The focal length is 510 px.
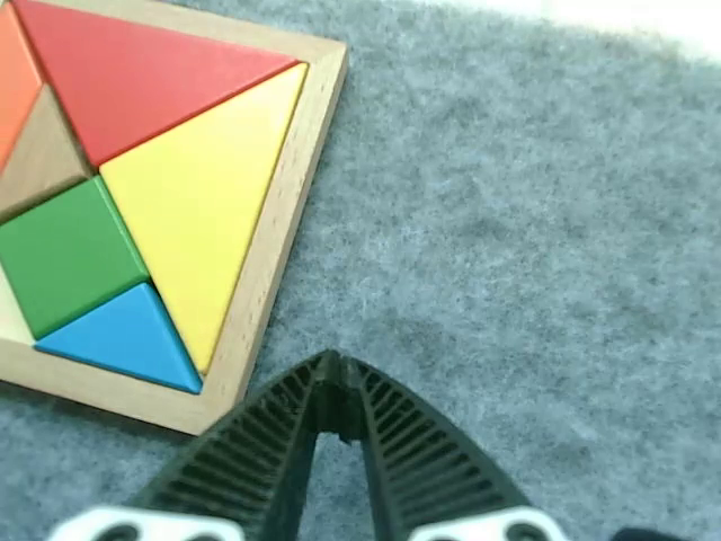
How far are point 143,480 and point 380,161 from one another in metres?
0.108

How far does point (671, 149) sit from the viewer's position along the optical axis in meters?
0.150

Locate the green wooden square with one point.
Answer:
[69, 255]

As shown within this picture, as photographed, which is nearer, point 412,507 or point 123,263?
point 412,507

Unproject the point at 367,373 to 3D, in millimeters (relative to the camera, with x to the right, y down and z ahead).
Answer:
(-1, 23, 116)

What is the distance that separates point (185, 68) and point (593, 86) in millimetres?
122

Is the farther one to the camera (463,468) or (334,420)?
(334,420)

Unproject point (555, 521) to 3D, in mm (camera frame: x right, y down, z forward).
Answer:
(46, 64, 130)

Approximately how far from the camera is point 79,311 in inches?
5.23

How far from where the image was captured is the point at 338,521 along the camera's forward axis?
0.427 ft

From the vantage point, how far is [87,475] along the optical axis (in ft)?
0.435

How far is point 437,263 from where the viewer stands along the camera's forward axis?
0.471 ft

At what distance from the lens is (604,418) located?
13.5 centimetres

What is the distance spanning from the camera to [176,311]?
133mm

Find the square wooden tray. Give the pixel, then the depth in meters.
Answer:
[301,192], 0.142 meters

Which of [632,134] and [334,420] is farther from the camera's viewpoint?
[632,134]

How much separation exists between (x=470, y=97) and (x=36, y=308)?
0.442 ft

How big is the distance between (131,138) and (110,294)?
4.4cm

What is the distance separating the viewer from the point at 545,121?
0.502ft
